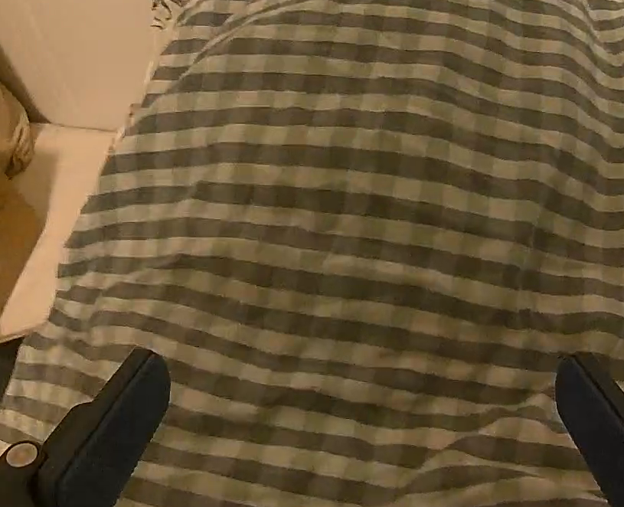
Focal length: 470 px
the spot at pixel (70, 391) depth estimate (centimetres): 17.4
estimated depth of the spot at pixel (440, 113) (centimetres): 18.4
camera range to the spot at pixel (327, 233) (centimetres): 18.8
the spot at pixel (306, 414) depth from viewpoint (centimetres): 17.3
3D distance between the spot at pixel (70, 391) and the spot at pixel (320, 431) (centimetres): 10.5
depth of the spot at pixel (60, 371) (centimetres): 18.3
